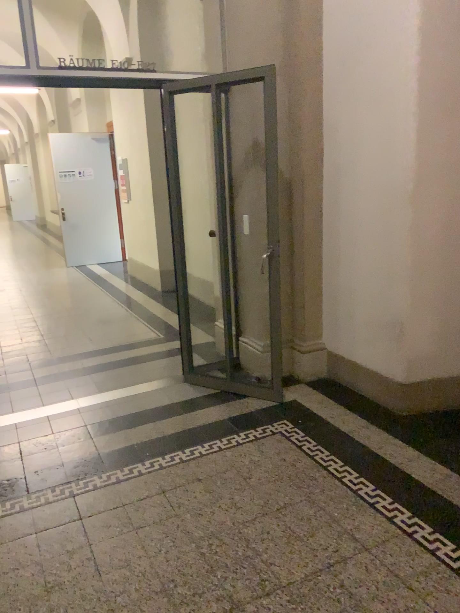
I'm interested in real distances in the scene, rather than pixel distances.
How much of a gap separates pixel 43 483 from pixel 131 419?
768 millimetres

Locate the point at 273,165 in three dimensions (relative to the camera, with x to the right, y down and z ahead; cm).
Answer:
(27, -81, 308)

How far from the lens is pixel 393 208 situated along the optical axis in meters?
3.01

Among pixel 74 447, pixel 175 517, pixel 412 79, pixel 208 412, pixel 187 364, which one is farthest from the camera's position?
pixel 187 364

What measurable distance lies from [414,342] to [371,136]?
1.28m

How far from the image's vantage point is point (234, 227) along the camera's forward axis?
393cm

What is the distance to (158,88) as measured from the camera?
337cm

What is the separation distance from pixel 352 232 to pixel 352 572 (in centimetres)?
209

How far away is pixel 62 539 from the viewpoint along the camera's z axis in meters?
2.22

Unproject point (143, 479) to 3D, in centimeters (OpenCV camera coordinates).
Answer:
(-44, 93, 264)

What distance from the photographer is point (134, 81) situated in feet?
11.0

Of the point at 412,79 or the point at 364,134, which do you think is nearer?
the point at 412,79

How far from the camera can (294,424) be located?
316 cm

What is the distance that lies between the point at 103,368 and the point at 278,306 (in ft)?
5.59

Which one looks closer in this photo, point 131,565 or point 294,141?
point 131,565

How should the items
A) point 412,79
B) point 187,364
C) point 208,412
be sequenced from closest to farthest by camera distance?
point 412,79, point 208,412, point 187,364

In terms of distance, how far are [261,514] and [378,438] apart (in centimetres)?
95

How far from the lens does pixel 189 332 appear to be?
489cm

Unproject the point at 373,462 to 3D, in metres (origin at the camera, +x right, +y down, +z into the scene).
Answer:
(0.76, 0.86, 2.69)

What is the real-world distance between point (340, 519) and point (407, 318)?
52.4 inches

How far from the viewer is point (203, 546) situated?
2148 millimetres

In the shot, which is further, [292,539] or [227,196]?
[227,196]

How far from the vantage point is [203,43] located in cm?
452
